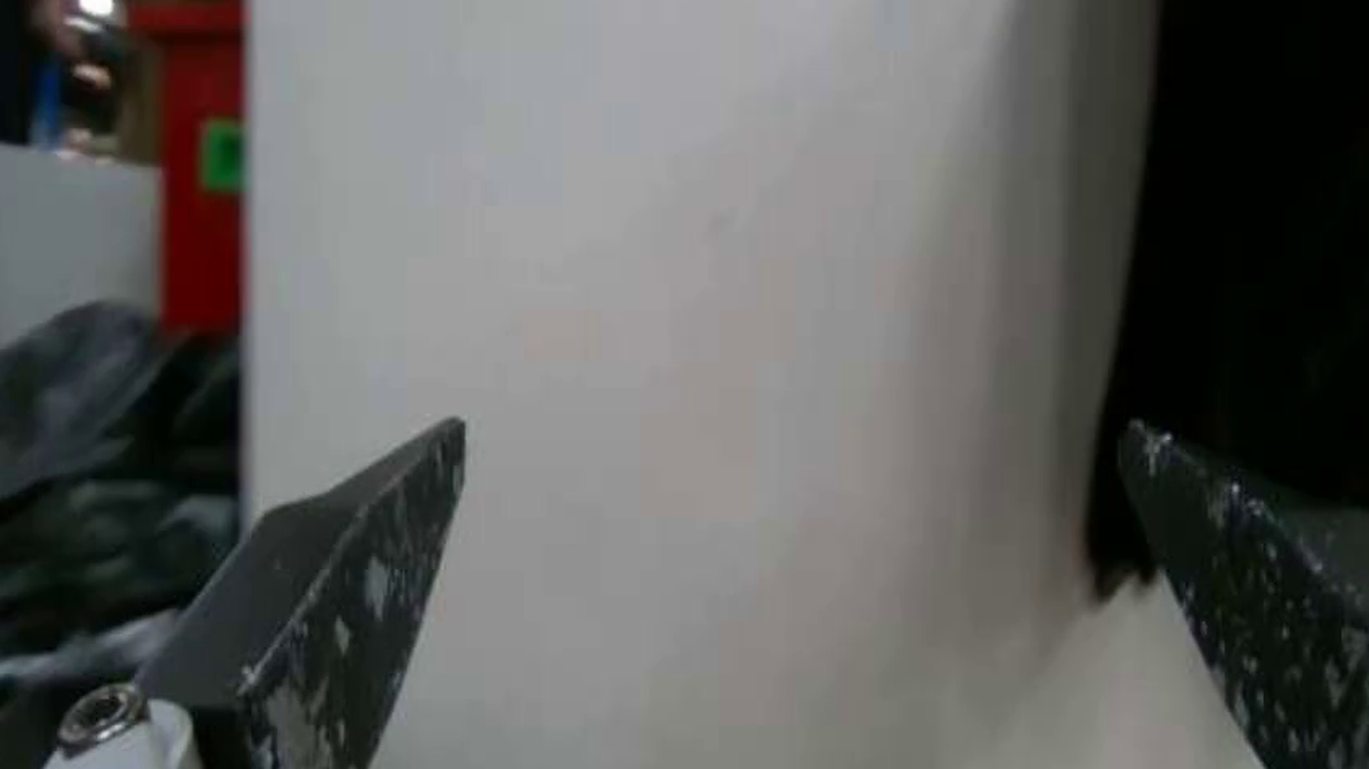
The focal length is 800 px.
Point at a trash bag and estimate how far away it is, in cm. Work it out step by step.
Location: (88, 437)
Endpoints: (89, 305), (89, 677)
Apparent size = 677 - 305 = 372 px
Actual size ~ 22.8 cm
Depth = focal length * actual size / apparent size = 800 * 22.8 / 372 = 49.0 cm
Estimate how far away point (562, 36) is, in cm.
43.6
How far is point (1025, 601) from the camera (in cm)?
45.3
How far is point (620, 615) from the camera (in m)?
0.470
